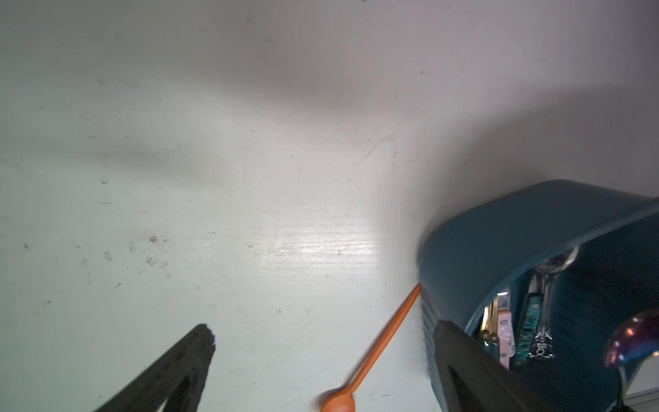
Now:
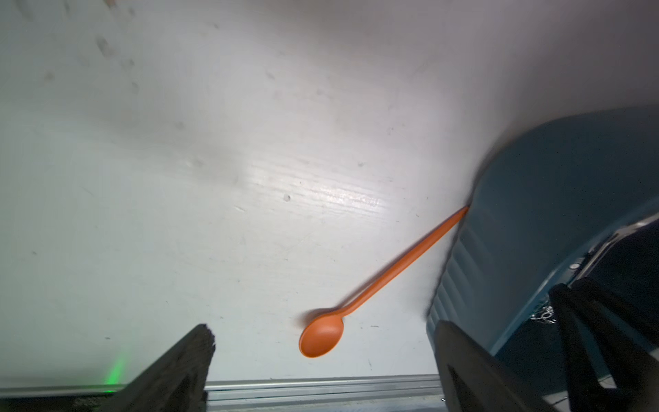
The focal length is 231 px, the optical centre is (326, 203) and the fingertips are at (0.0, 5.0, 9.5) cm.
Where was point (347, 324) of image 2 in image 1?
[358, 399]
